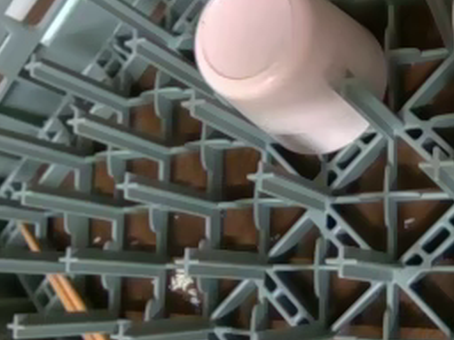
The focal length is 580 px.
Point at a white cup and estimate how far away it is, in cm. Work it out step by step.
Location: (281, 45)
Edges: (247, 115), (333, 5)
Size in pixels = sqrt((333 - 247)^2 + (115 - 5)^2) = 140 px
Real size ≈ 6.2 cm
Distance from the camera = focal length * real size / size in pixels = 580 * 6.2 / 140 = 25.7 cm
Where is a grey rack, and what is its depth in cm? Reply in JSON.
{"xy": [359, 236], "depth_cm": 31.0}
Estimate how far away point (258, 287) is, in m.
0.337
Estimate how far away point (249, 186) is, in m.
0.351
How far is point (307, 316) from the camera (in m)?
0.317
